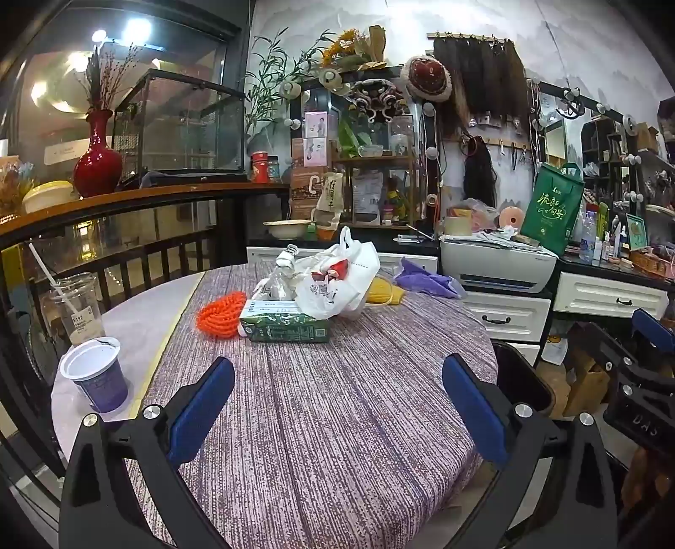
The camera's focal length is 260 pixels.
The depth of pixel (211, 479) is 139 mm.
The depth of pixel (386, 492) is 139 mm.
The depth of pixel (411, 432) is 195 mm.
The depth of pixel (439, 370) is 277 mm.
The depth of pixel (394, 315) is 425 mm.
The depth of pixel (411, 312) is 431 mm.
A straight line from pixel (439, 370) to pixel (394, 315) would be 158 mm long.
